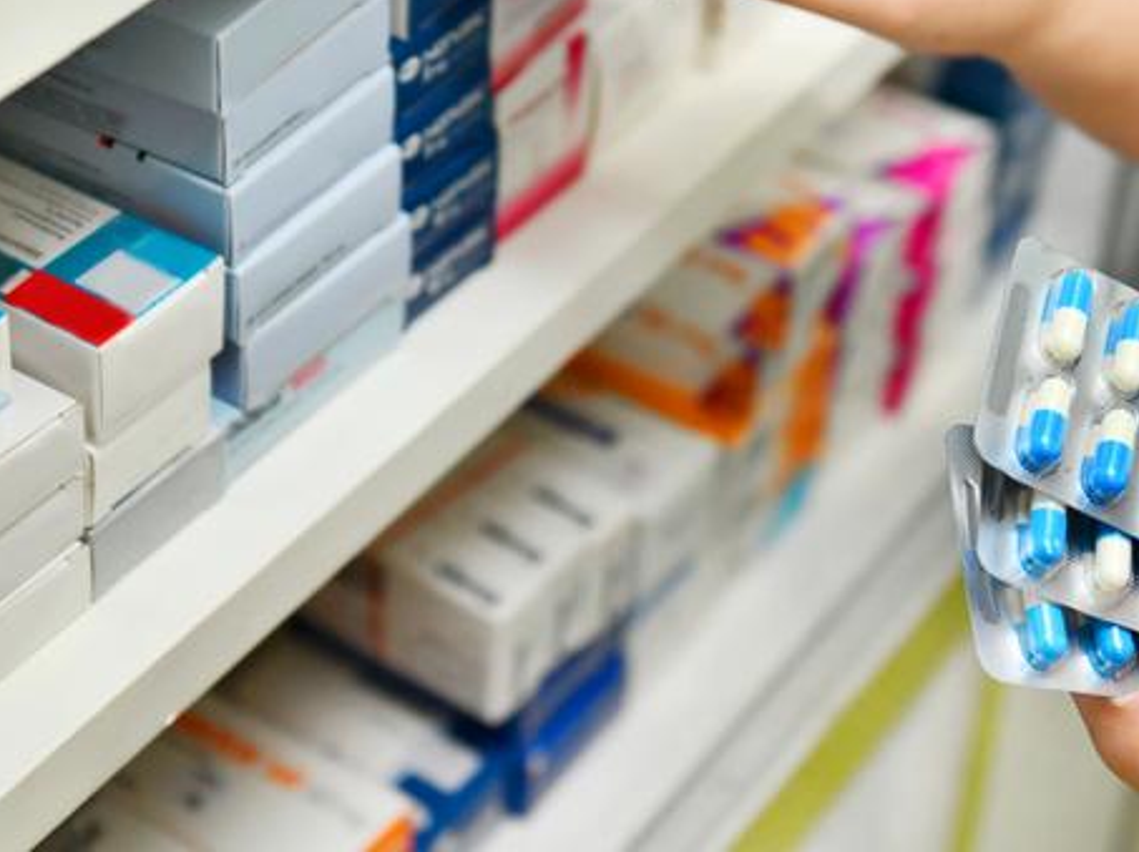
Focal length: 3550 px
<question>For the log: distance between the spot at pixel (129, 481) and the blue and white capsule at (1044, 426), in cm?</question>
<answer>19.4 cm</answer>
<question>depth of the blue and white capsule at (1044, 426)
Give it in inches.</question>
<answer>27.3 in</answer>
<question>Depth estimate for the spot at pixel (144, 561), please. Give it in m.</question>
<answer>0.767 m</answer>
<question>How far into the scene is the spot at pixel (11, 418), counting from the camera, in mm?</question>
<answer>706 mm</answer>
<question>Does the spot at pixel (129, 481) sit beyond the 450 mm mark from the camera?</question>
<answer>yes</answer>
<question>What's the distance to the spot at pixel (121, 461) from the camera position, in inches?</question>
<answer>29.0 in</answer>
